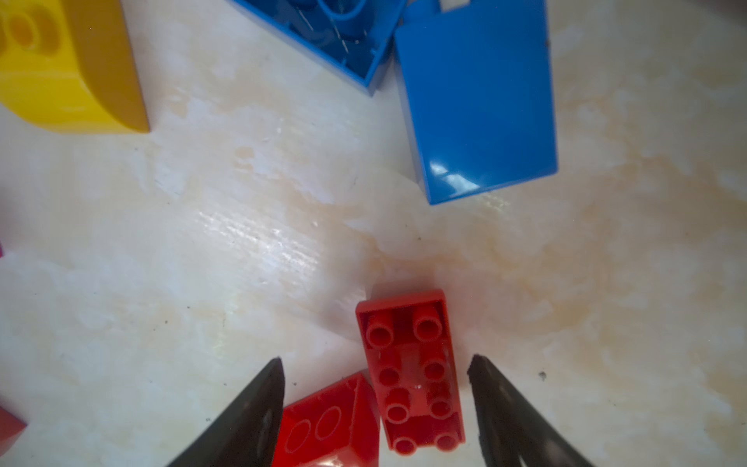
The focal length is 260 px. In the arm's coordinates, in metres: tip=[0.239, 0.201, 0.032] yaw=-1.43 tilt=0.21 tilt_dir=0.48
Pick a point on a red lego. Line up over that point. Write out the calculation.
Red lego: at (410, 372)
Where the gripper would land: (374, 371)
Offset right in the picture ≈ 0.014 m
Offset up in the picture ≈ -0.002 m
Picture right, in the arm's axes = (cos(yaw), sin(yaw)) = (cos(-1.43), sin(-1.43)) = (0.140, -0.990)
Picture up, in the arm's axes = (-sin(yaw), cos(yaw)) = (0.990, 0.140)
Move = offset right * picture right + offset up * picture up = 0.014 * (0.140, -0.990) + (-0.002) * (0.990, 0.140) = (0.000, -0.014) m
New position = tip + move = (0.239, 0.201) + (0.000, -0.014) = (0.239, 0.187) m
Length of the move = sqrt(0.000^2 + (-0.014)^2) = 0.014 m
Lined up to begin with (within 0.02 m)? 0.014 < 0.02, so yes
